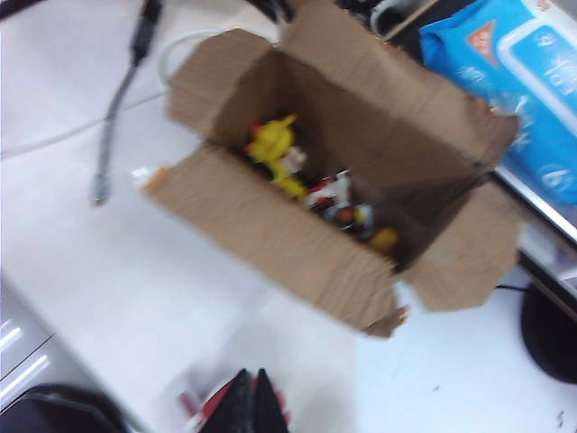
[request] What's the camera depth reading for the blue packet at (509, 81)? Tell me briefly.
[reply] From the viewpoint of this photo, the blue packet at (509, 81) is 33.3 cm away.
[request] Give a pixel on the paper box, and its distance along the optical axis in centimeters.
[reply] (270, 231), 29.7 cm
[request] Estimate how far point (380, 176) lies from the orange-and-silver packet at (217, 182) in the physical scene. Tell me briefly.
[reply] I can't see the orange-and-silver packet here.
